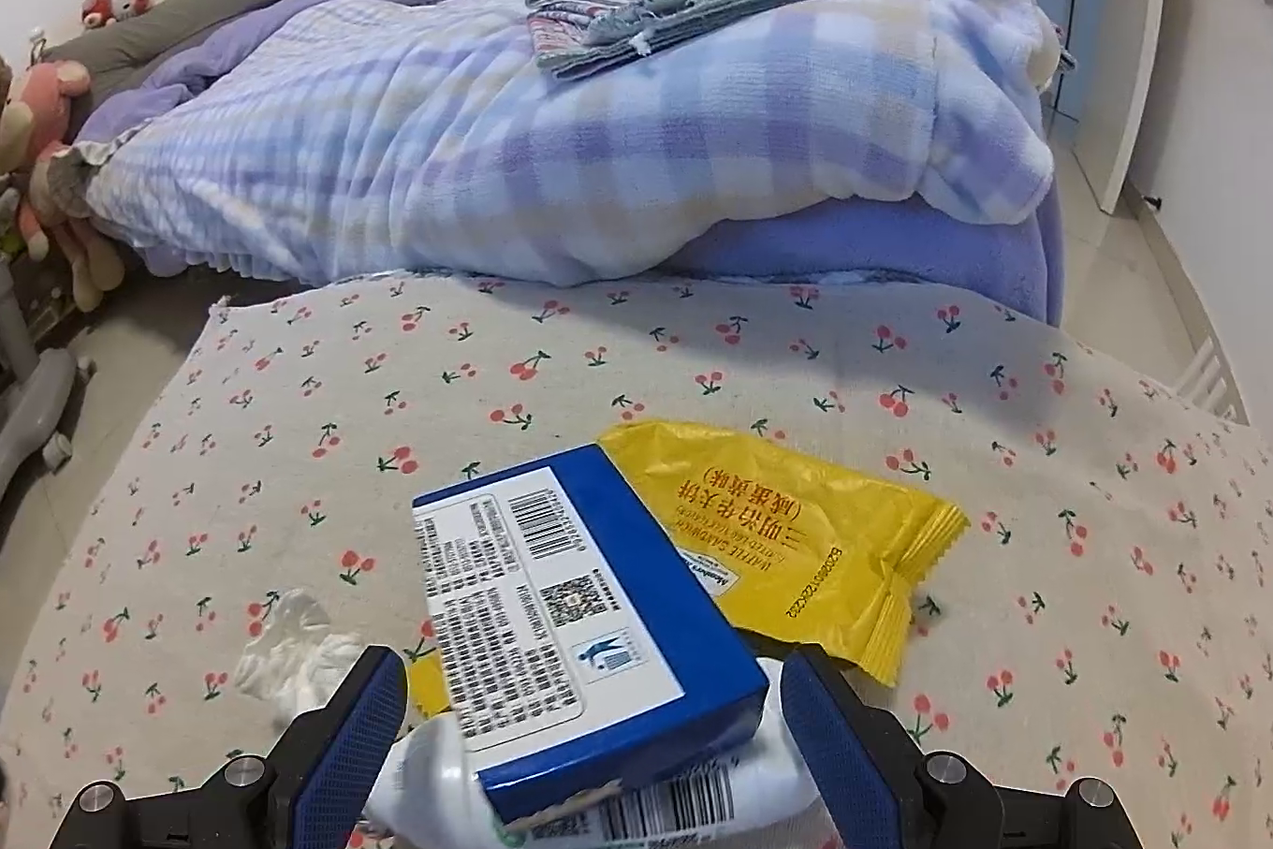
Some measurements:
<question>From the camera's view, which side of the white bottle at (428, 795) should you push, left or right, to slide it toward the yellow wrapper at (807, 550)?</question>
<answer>left</answer>
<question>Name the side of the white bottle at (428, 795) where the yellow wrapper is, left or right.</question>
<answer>right</answer>
